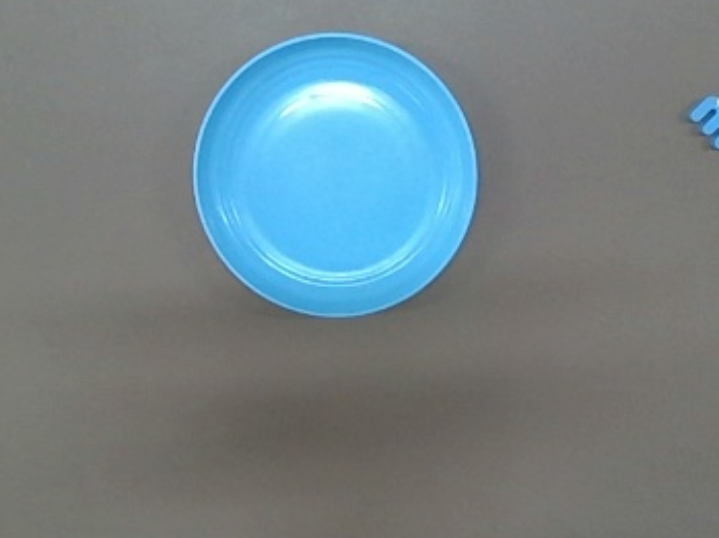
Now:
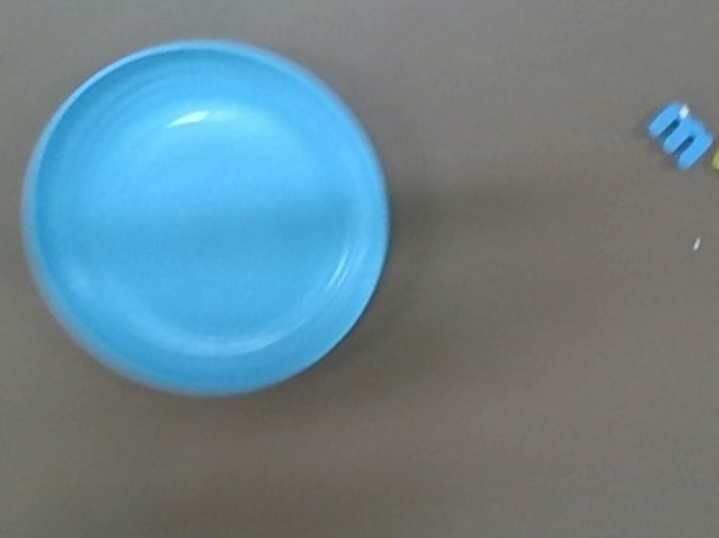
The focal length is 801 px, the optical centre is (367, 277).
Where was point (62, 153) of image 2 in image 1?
[225, 118]
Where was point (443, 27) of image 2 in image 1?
[526, 30]
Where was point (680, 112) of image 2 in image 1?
[717, 103]
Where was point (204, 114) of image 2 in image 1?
[335, 92]
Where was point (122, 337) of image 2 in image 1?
[260, 267]
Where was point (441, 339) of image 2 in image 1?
[515, 284]
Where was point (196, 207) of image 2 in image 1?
[324, 165]
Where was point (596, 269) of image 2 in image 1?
[644, 231]
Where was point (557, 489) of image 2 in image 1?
[606, 420]
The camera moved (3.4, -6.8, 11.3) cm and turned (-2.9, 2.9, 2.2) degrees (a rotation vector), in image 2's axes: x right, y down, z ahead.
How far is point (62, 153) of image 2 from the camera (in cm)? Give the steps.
Same point in image 1: (225, 118)
Lens distortion: small
Without the rotation = (225, 118) rotated by (2.9, -2.9, -2.2) degrees = (174, 80)
Disparity in x = 174 − 62 = 112 px
Pixels from centre = 174 − 367 = -193 px
Depth = (focal length × move right − pixels from centre × move ahead) / disparity = (801 × 3.4 − (-193) × 11.3) / 112 = (2723.4 − (-2180.9)) / 112 = 4904.3 / 112 = 43.8 cm
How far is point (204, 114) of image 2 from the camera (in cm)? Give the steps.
Same point in image 1: (335, 92)
Lens distortion: small
Without the rotation = (335, 92) rotated by (2.9, -2.9, -2.2) degrees = (286, 50)
Disparity in x = 286 − 204 = 82 px
Pixels from centre = 286 − 367 = -81 px
Depth = (focal length × move right − pixels from centre × move ahead) / disparity = (801 × 3.4 − (-81) × 11.3) / 82 = (2723.4 − (-915.3)) / 82 = 3638.7 / 82 = 44.4 cm
